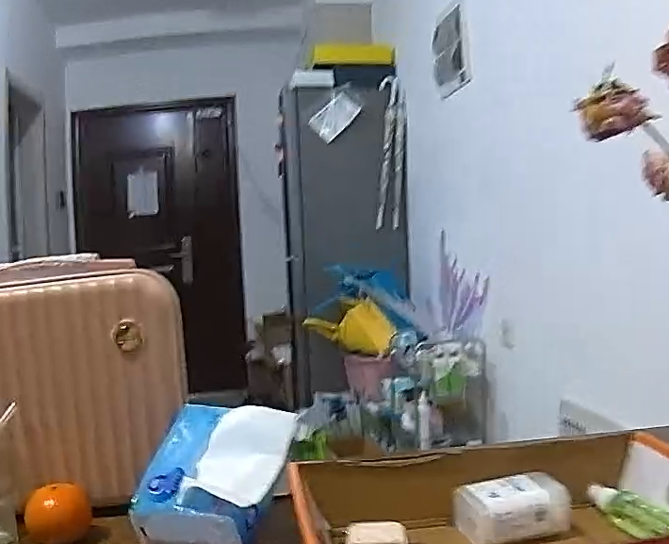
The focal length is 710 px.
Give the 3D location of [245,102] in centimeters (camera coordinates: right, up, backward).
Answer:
(-64.1, 125.1, -501.1)

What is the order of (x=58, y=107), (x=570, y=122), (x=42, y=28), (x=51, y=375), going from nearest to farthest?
(x=51, y=375) → (x=570, y=122) → (x=42, y=28) → (x=58, y=107)

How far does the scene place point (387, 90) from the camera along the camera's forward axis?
131.25 inches

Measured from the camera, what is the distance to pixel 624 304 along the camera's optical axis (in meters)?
1.473

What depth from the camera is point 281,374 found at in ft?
13.890

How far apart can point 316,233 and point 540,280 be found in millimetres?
1549

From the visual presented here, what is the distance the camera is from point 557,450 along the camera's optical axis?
59.9 centimetres

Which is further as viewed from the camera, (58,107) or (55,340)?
(58,107)

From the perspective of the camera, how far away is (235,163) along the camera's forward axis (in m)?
5.021

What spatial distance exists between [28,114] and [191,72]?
4.296ft

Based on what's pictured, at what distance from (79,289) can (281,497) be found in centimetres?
28.8

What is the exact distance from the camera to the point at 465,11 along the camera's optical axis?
2.373 meters

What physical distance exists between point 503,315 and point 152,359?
1.702 metres

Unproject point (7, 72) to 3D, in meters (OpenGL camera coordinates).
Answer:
(-1.735, 1.152, -3.411)

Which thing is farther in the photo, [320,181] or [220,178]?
[220,178]

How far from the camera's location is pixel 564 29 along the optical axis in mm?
1670

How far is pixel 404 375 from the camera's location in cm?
247.7

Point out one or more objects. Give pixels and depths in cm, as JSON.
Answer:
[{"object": "tissue pack", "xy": [211, 489], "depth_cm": 51.6}, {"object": "pink suitcase", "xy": [41, 371], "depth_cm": 62.8}]
